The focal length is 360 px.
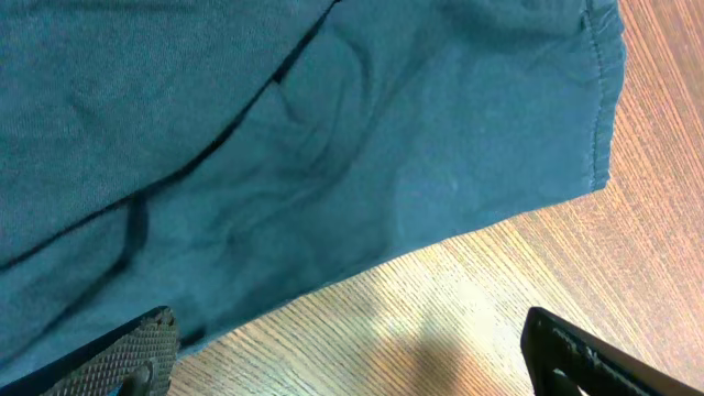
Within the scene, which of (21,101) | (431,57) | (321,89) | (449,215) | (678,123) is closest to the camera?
(21,101)

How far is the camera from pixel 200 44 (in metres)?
0.090

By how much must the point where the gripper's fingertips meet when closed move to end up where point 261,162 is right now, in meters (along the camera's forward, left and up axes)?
(0.020, 0.029, 0.046)

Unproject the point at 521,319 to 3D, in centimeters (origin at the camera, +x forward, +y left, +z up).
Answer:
(20.8, -9.9, -7.1)

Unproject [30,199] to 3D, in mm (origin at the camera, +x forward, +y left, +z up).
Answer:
(77, 71, 0)

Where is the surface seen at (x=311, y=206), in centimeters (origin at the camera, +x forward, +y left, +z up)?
(14.0, 1.6, -0.3)

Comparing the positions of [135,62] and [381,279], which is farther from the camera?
[381,279]

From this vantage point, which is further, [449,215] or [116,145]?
[449,215]

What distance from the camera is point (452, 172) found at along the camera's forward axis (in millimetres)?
162

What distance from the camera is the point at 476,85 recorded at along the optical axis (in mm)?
153

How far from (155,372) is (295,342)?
8.6cm

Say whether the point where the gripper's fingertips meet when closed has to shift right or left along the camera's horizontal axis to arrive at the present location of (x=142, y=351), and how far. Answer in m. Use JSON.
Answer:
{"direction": "left", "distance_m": 0.047}

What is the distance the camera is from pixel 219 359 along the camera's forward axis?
15.5 cm

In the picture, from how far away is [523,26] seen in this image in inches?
5.83

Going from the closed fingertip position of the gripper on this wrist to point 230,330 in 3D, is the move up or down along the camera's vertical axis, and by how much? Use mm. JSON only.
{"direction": "down", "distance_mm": 21}

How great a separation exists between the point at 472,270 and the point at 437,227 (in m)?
0.039

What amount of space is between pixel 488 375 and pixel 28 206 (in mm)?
225

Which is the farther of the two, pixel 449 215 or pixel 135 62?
pixel 449 215

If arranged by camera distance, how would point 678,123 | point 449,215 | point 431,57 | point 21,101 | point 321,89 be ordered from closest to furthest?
point 21,101 < point 321,89 < point 431,57 < point 449,215 < point 678,123

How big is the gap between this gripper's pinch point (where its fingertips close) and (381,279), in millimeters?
80

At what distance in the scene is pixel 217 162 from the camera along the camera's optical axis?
10.5cm

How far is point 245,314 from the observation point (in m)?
0.147

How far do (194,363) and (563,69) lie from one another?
212mm

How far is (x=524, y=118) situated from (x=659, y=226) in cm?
14.9

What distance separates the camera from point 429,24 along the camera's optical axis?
131 millimetres

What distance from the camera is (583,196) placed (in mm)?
206
